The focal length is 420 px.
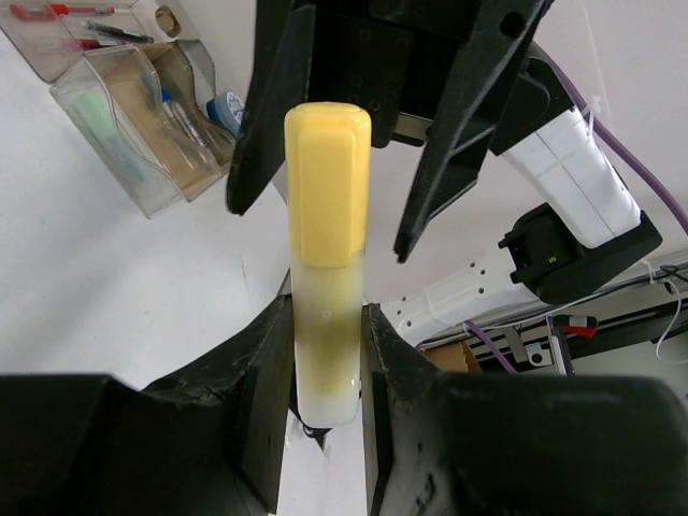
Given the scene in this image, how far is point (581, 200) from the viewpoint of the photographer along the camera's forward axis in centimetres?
35.4

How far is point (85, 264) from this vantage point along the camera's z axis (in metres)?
0.372

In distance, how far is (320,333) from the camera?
142 mm

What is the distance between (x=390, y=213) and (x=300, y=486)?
1.637 feet

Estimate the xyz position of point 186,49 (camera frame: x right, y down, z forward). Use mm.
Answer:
(-198, -267, 526)

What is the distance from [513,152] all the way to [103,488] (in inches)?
12.46

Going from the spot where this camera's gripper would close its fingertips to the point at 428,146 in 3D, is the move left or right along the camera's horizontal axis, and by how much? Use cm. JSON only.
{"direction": "right", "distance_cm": 3.2}

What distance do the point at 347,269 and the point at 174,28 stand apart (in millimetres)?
589

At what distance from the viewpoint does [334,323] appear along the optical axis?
0.457ft

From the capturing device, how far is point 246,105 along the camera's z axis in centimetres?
13.2

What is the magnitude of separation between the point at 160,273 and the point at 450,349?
0.649 meters

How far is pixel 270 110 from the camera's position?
13.5cm

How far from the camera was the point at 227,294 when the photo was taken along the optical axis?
0.534m

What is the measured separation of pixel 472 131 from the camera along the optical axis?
16.0 centimetres

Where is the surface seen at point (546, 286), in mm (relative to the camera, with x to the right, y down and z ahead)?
(207, 25, 430)

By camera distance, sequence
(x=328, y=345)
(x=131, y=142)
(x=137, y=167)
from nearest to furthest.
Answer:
(x=328, y=345), (x=137, y=167), (x=131, y=142)

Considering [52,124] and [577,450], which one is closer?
[577,450]

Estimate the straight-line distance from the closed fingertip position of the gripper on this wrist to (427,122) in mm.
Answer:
97

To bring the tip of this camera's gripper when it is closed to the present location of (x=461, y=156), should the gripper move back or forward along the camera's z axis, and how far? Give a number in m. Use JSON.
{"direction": "forward", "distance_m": 0.027}

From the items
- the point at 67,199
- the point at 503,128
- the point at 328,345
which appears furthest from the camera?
the point at 67,199

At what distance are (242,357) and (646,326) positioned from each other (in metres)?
2.942

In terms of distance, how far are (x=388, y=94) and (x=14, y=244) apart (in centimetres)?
31.7

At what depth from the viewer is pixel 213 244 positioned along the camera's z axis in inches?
21.43

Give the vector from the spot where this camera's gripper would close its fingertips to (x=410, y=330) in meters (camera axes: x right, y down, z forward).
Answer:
(0.090, 0.071, 0.390)

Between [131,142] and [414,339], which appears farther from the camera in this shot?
[414,339]

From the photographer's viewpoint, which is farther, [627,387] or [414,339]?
[414,339]

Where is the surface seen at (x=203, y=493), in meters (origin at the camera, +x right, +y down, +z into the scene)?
(-0.021, 0.035, 0.063)
